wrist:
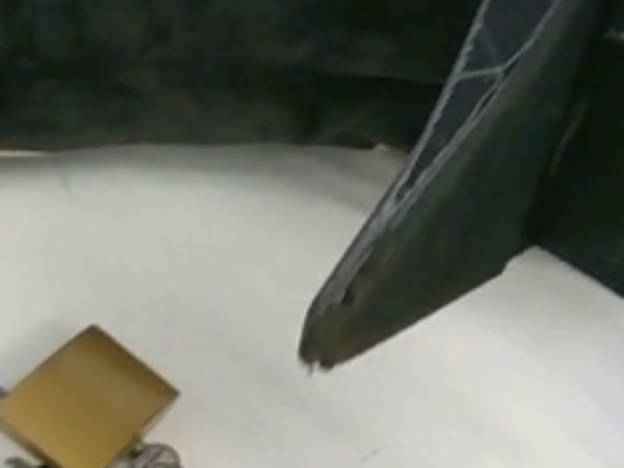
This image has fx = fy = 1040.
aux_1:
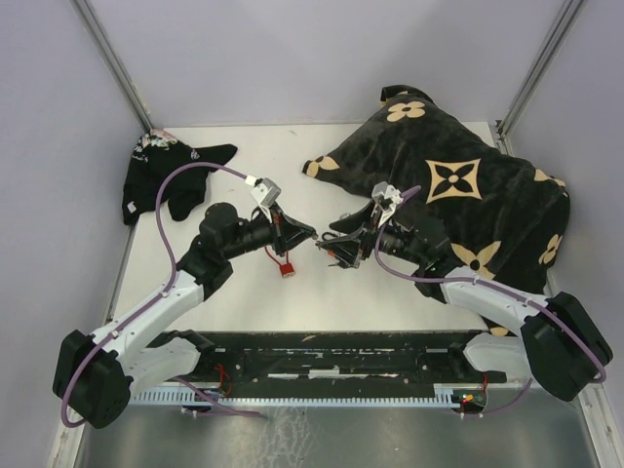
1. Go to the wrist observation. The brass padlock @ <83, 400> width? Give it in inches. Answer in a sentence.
A gripper closing on the brass padlock @ <83, 400> needs an opening of about 1.9 inches.
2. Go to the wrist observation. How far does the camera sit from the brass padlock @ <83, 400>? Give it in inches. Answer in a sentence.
Seen from the camera, the brass padlock @ <83, 400> lies at a depth of 15.1 inches.
